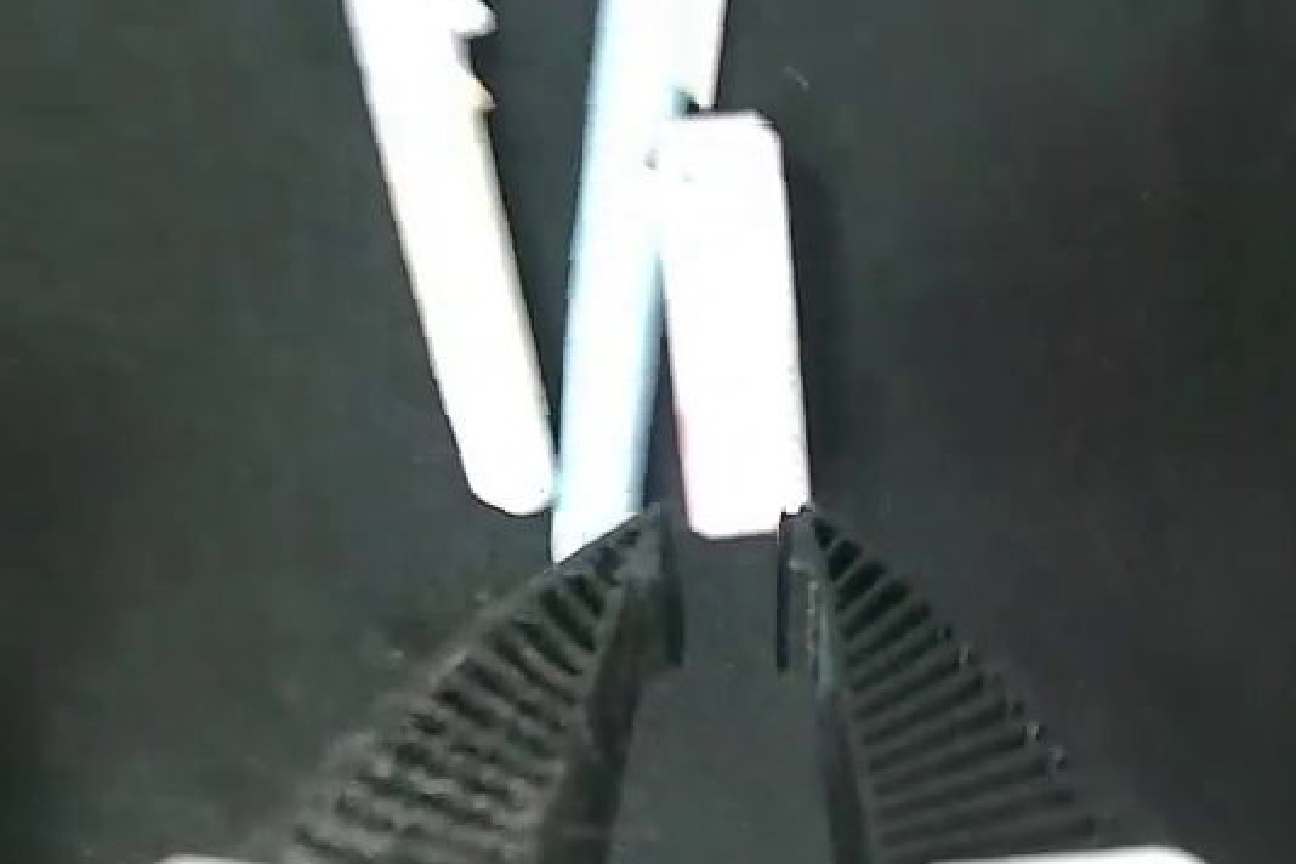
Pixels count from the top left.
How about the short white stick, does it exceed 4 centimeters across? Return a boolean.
false
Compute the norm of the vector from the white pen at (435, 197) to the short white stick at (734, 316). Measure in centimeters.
5.0 centimeters
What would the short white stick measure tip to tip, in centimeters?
6.0 centimeters
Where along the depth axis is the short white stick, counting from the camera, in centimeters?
15.5 centimeters
